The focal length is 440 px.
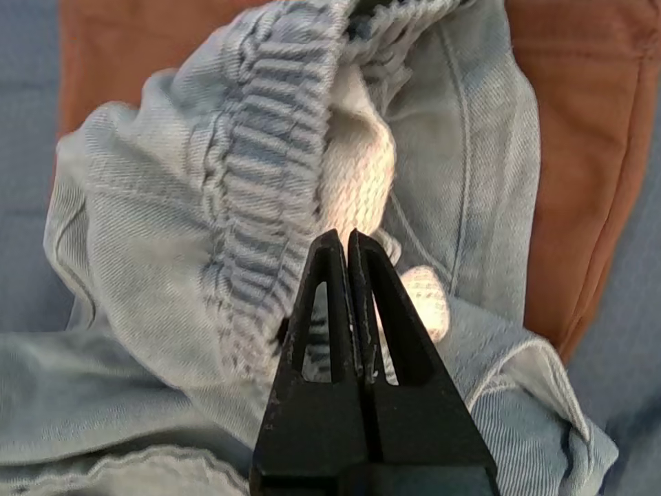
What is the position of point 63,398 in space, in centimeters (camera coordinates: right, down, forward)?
(-14.1, 8.0, 22.6)

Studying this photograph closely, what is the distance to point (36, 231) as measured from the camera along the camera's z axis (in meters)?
0.26

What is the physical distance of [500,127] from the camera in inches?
7.45

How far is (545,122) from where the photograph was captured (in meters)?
0.20

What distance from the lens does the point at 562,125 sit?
20.2cm

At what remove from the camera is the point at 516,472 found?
0.17 meters

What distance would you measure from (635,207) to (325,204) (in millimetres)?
170

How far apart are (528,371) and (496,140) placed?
0.09m

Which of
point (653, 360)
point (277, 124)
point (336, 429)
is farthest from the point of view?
point (653, 360)

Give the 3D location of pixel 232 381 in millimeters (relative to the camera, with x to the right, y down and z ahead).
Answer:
(-41, 56, 183)

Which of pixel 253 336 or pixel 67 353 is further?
pixel 67 353

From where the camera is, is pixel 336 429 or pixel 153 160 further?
pixel 153 160

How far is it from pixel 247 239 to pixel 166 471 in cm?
15.2

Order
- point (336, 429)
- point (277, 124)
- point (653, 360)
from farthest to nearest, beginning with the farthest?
1. point (653, 360)
2. point (277, 124)
3. point (336, 429)

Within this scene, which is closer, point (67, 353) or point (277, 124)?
point (277, 124)

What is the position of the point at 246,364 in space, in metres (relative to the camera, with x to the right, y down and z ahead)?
(-0.033, 0.045, 0.170)

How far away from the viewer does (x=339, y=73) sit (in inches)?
5.89

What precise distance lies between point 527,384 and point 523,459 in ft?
0.09

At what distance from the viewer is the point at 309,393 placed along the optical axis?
0.08m

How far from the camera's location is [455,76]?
18.8 cm

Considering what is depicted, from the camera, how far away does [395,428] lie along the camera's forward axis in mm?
73

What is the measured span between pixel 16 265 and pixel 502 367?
0.29 metres

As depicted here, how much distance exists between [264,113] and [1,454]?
21.9 cm
